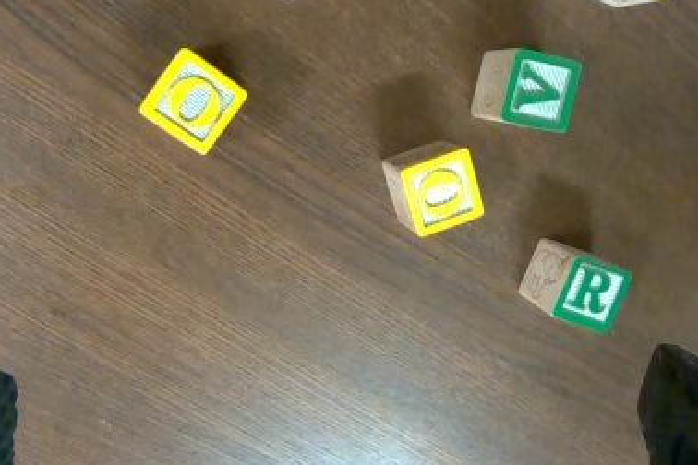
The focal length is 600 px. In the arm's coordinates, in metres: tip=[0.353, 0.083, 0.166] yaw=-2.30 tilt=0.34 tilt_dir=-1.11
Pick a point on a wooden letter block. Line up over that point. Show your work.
Wooden letter block: pixel (429, 172)
Going straight down, the gripper lands at: (254, 202)
Error right in the image ≈ 0.070 m
Error up in the image ≈ 0.017 m
Image right, in the arm's axes = (cos(yaw), sin(yaw)) = (cos(-2.30), sin(-2.30)) = (-0.666, -0.746)
Image up, in the arm's axes = (-sin(yaw), cos(yaw)) = (0.746, -0.666)
Move = error right × image right + error up × image up = 0.070 × (-0.666, -0.746) + 0.017 × (0.746, -0.666) = (-0.034, -0.064) m
Goal = tip + move = (0.353, 0.083) + (-0.034, -0.064) = (0.319, 0.019) m
Length of the move = √((-0.034)² + (-0.064)²) = 0.072 m
Lined up before the move (within 0.02 m)? 0.072 ≥ 0.02, so no
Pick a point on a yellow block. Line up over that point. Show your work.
Yellow block: pixel (194, 98)
Going straight down, the gripper lands at: (254, 202)
Error right in the image ≈ -0.024 m
Error up in the image ≈ 0.046 m
Image right, in the arm's axes = (cos(yaw), sin(yaw)) = (cos(-2.30), sin(-2.30)) = (-0.666, -0.746)
Image up, in the arm's axes = (-sin(yaw), cos(yaw)) = (0.746, -0.666)
Move = error right × image right + error up × image up = -0.024 × (-0.666, -0.746) + 0.046 × (0.746, -0.666) = (0.050, -0.013) m
Goal = tip + move = (0.353, 0.083) + (0.050, -0.013) = (0.403, 0.070) m
Length of the move = √(0.050² + (-0.013)²) = 0.052 m
Lined up before the move (within 0.02 m)? 0.052 ≥ 0.02, so no
